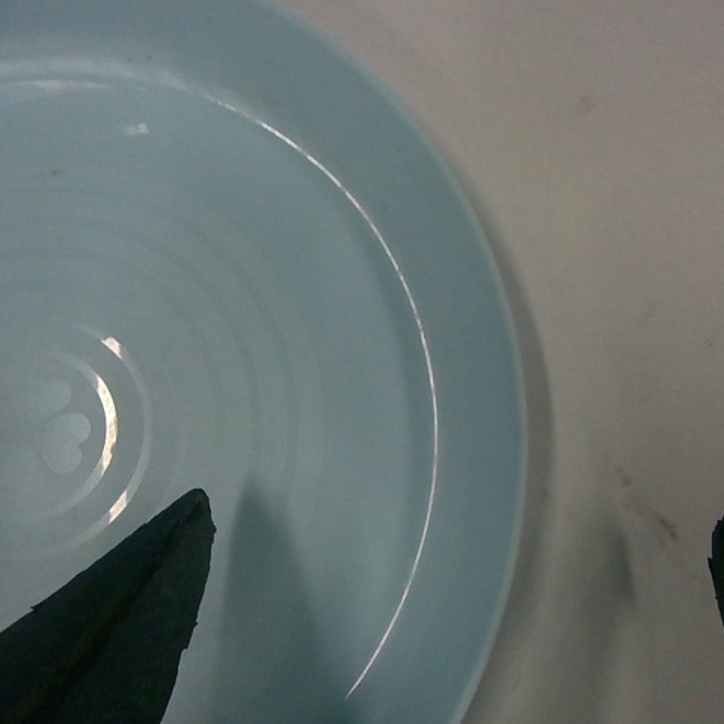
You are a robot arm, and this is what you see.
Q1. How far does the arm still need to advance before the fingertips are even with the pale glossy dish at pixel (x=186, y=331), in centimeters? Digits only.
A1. 3

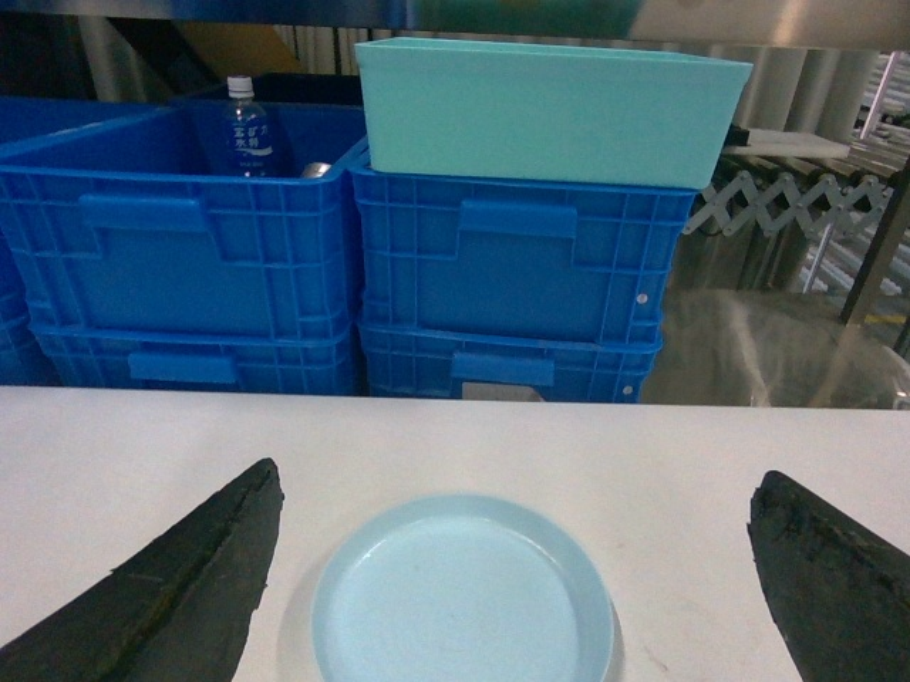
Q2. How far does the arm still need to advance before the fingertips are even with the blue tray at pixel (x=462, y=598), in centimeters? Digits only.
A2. 16

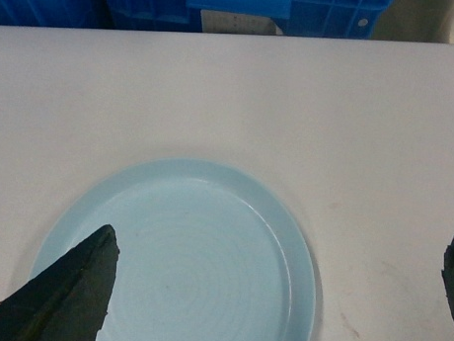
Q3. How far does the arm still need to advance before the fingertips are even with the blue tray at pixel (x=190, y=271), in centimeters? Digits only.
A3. 12

